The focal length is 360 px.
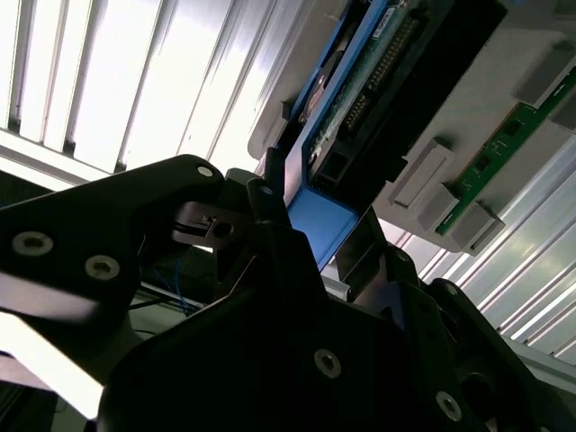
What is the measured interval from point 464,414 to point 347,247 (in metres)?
0.074

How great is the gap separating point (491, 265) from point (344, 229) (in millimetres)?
271

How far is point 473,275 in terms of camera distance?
0.332 metres

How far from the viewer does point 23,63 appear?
24.1 centimetres

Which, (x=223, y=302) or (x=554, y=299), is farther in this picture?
(x=554, y=299)

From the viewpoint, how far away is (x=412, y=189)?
268 mm

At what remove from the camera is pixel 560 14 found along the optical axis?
0.705 feet

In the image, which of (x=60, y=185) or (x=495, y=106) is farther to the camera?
(x=60, y=185)

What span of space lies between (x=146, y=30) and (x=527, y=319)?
42.9cm

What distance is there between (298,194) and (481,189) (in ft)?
0.620

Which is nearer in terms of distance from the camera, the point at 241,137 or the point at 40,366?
the point at 40,366

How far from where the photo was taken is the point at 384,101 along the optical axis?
4.02 inches

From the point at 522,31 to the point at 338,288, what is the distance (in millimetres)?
238

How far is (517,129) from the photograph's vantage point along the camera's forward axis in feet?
0.780

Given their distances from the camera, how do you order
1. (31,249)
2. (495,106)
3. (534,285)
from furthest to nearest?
(534,285), (495,106), (31,249)

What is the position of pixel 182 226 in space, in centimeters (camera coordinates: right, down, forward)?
(-3.0, 0.4, 10.3)

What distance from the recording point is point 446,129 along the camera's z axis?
0.251 m

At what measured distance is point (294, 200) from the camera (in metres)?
0.117

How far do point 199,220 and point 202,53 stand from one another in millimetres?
176

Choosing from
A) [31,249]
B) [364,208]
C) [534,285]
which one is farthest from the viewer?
[534,285]

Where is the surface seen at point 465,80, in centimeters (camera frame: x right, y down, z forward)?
(11.8, -8.8, 23.4)

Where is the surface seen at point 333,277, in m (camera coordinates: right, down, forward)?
(0.043, 0.059, 0.334)

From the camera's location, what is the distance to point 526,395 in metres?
0.086
